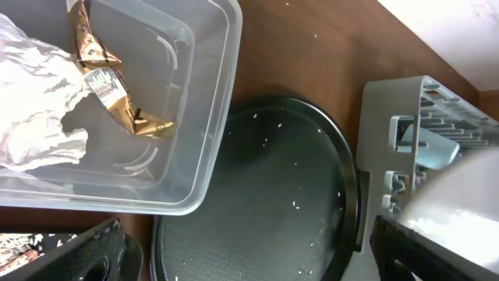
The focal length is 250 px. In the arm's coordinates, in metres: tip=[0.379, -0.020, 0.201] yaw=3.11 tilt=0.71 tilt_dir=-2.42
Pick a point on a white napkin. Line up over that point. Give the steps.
White napkin: pixel (35, 101)
Spot straight below the gripper: (145, 172)
Gap right in the image ≈ -0.088 m
Gap up in the image ≈ 0.064 m
Image right, in the arm's axes = (cos(yaw), sin(yaw)) = (cos(3.11), sin(3.11)) = (-1.000, 0.032)
Image up, in the arm's axes = (-sin(yaw), cos(yaw)) = (-0.032, -1.000)
Move = gap right × image right + gap up × image up = -0.088 × (-1.000, 0.032) + 0.064 × (-0.032, -1.000) = (0.086, -0.067) m
Goal = tip + move = (0.379, -0.020) + (0.086, -0.067) = (0.465, -0.087) m
Distance to move = √(0.086² + (-0.067)²) = 0.109 m
Lined up already (within 0.02 m)? 0.109 ≥ 0.02, so no
